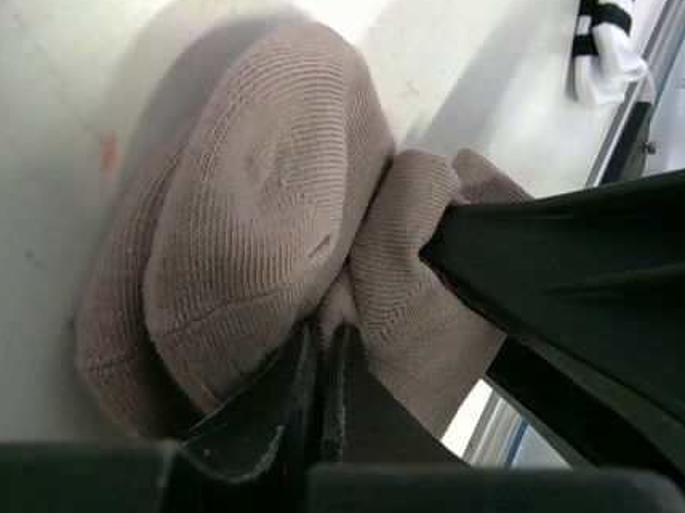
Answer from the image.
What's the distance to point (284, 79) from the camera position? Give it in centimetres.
Roughly 10.9 cm.
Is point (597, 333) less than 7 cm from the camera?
No.
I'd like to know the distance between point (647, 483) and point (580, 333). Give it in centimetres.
Roughly 10.2 cm.
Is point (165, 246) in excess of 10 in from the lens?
No.
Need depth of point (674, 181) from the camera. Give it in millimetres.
Roughly 139 mm.
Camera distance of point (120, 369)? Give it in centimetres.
Roughly 10.2 cm.
